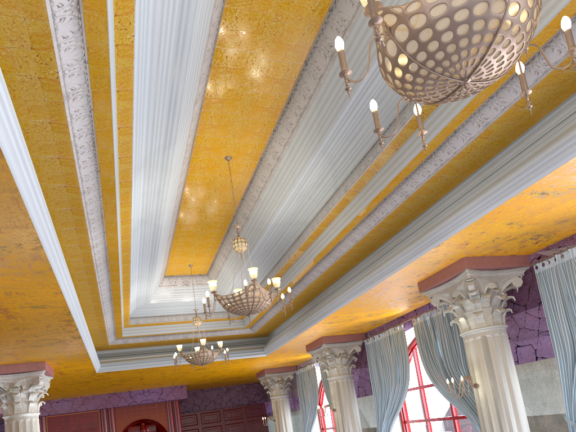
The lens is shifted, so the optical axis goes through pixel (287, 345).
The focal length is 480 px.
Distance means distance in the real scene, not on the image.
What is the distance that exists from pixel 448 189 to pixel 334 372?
596 cm

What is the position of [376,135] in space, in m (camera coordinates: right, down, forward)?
(0.91, -2.17, 4.98)

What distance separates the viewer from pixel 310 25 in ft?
14.0

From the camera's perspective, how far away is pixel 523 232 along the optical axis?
5454mm

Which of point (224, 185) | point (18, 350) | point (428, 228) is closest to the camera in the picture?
point (428, 228)

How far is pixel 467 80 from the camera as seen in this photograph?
209cm

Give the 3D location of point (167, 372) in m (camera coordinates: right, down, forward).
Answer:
(-3.10, 0.69, 12.43)

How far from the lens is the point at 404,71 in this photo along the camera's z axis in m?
2.10

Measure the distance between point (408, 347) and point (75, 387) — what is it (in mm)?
8666

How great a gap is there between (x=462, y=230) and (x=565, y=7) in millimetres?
2188

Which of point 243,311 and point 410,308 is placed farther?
point 410,308

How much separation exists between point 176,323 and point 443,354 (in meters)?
5.91

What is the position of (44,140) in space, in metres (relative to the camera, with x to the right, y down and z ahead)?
(-1.77, -1.49, 3.51)

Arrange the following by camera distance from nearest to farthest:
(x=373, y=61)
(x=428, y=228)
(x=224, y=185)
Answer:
1. (x=373, y=61)
2. (x=428, y=228)
3. (x=224, y=185)

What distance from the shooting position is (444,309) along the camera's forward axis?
7.95 metres

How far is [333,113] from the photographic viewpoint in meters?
4.85

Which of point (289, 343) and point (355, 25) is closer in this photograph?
point (355, 25)

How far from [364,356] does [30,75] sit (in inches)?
354

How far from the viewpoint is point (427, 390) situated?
382 inches

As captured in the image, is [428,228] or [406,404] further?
[406,404]

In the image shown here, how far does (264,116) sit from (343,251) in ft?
7.20

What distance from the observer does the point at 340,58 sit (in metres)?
2.08

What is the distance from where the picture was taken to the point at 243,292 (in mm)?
5529
